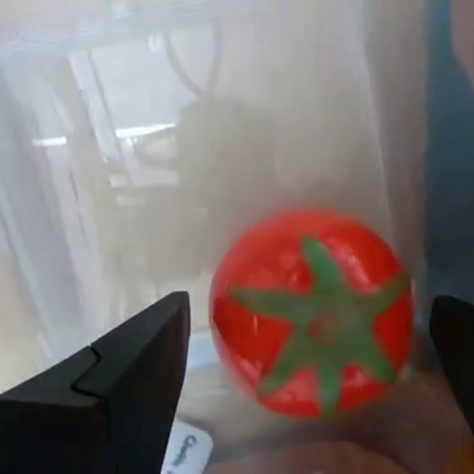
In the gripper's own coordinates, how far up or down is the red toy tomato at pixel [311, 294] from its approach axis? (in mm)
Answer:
9 millimeters up
